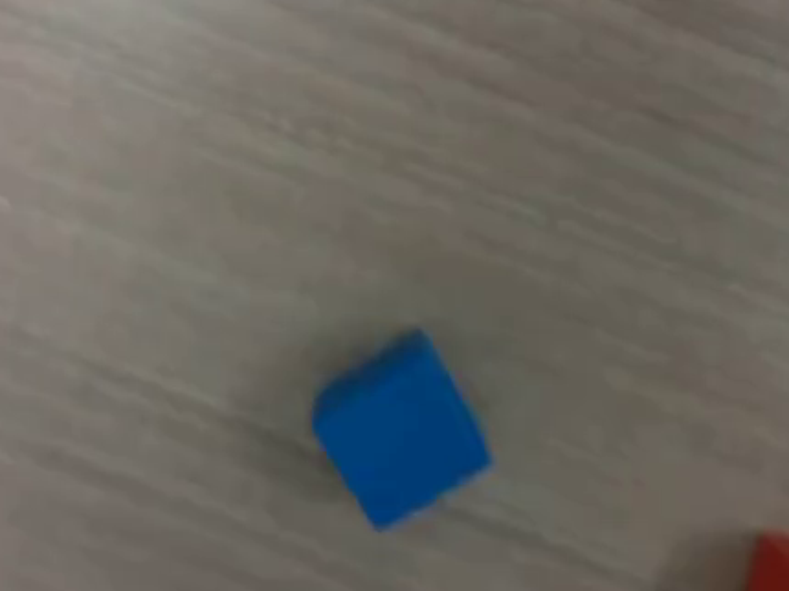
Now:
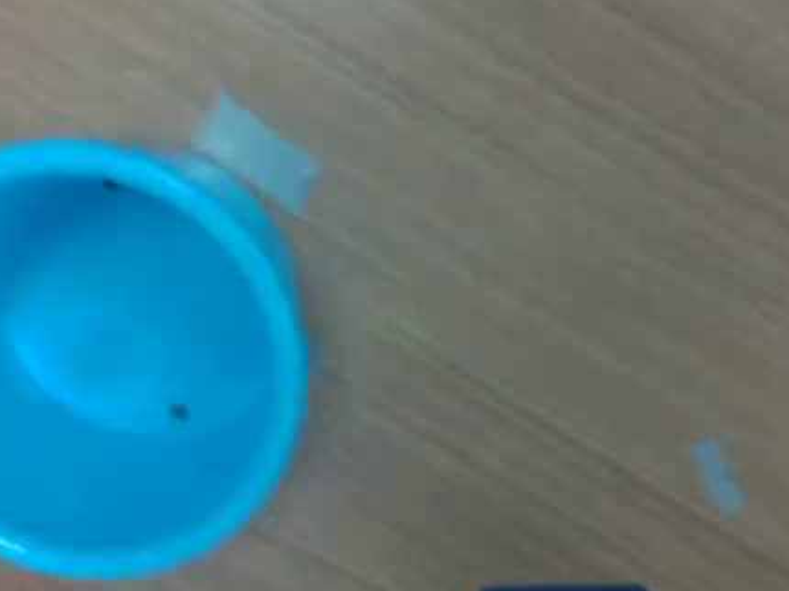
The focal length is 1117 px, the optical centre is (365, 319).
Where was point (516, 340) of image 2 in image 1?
[82, 281]
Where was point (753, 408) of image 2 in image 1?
[423, 317]
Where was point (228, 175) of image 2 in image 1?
out of view
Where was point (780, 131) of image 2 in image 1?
out of view
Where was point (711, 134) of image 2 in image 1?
out of view
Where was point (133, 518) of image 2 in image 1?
out of view
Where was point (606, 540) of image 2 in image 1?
[275, 540]
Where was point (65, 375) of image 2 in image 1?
out of view
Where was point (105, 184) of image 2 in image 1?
out of view
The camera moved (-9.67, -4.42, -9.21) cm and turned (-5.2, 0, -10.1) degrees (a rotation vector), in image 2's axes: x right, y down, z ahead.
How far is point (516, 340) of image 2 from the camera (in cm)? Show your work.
In image 1: (82, 281)
Lens distortion: small
Without the rotation = (82, 281) rotated by (5.2, 0, 10.1) degrees = (100, 130)
Parallax in x = 100 - 516 = -416 px
Pixels from centre = 100 - 365 = -265 px
Depth = (focal length * move right - pixels from centre * move ahead) / parallax = (1117 * (-9.67) - (-265) * (-9.21)) / (-416) = (-10801.39 - 2440.65) / (-416) = -13242.04 / (-416) = 31.8 cm
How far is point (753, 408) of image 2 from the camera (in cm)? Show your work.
In image 1: (423, 317)
Lens distortion: small
Without the rotation = (423, 317) rotated by (5.2, 0, 10.1) degrees = (432, 226)
Parallax in x = 432 - 753 = -321 px
Pixels from centre = 432 - 365 = 67 px
Depth = (focal length * move right - pixels from centre * move ahead) / parallax = (1117 * (-9.67) - 67 * (-9.21)) / (-321) = (-10801.39 - (-617.07)) / (-321) = -10184.32 / (-321) = 31.7 cm
